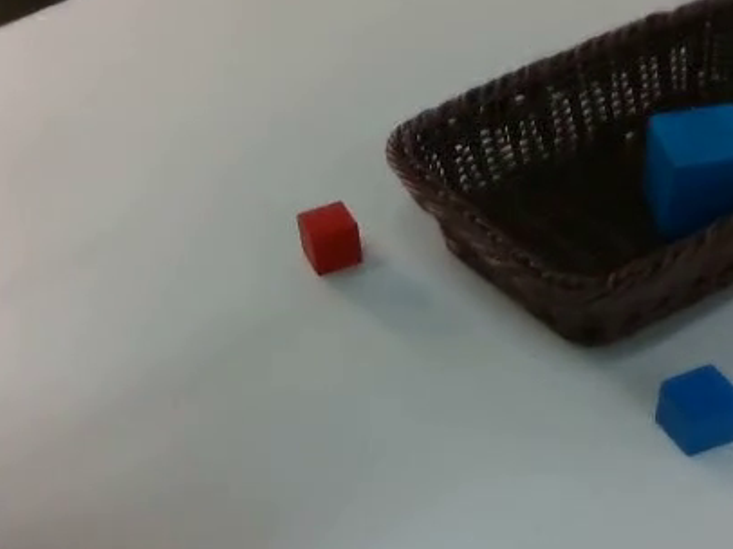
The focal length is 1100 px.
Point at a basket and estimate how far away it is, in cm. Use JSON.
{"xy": [524, 165], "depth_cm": 68.2}
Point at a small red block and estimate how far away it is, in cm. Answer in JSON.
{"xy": [327, 228], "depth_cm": 64.0}
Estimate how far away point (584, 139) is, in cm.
69.7
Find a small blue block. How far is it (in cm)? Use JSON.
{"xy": [701, 412], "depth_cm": 51.7}
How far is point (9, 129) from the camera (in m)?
0.799
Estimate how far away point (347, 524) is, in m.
0.520
